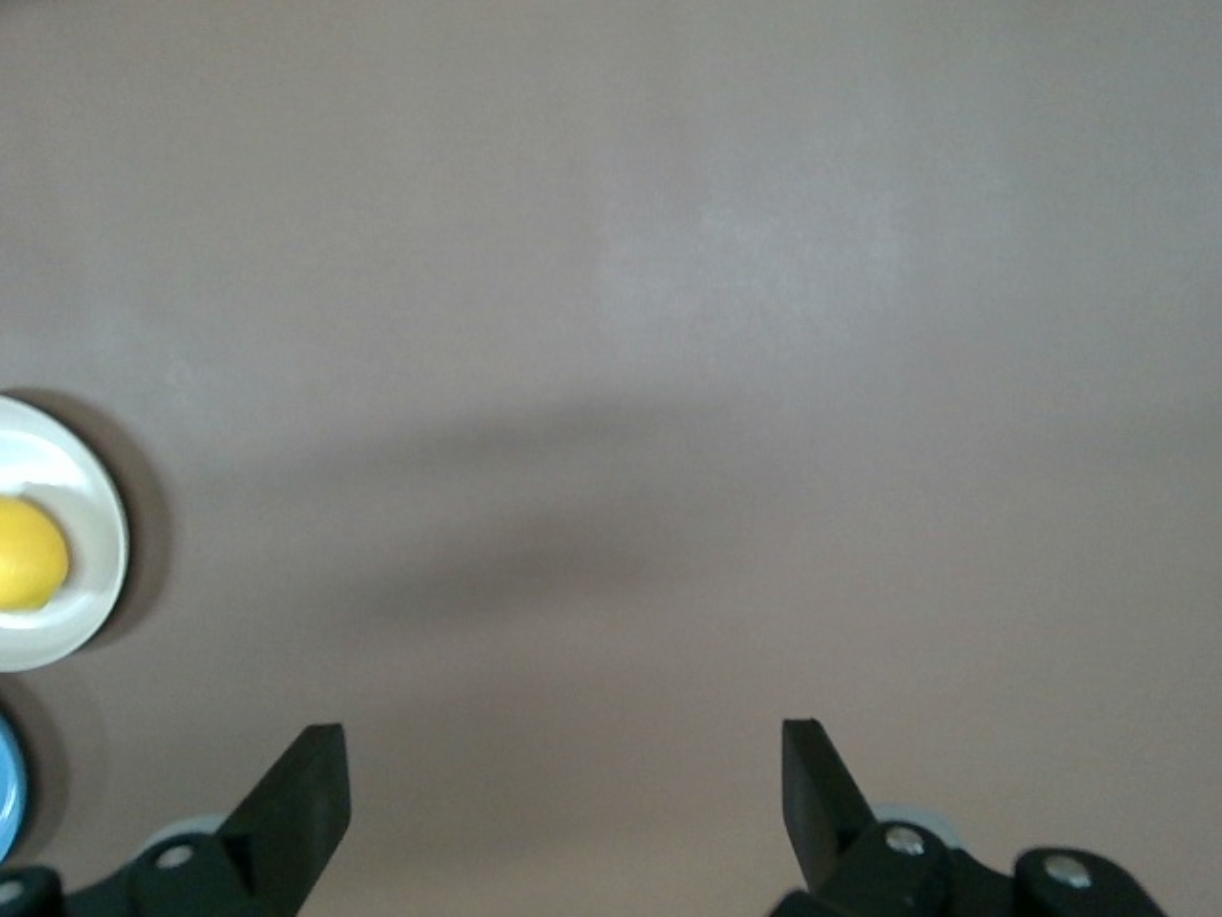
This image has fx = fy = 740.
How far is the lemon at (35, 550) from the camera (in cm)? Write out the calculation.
Real span ~ 7.2 cm
Edge pixels: (35, 505), (35, 610)
Span in the image = 610 - 505 = 105 px
Depth = focal length * real span / span in the image = 740 * 7.2 / 105 = 50.7 cm
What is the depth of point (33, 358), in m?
0.51
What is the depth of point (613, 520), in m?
0.51
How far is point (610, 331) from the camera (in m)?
0.49
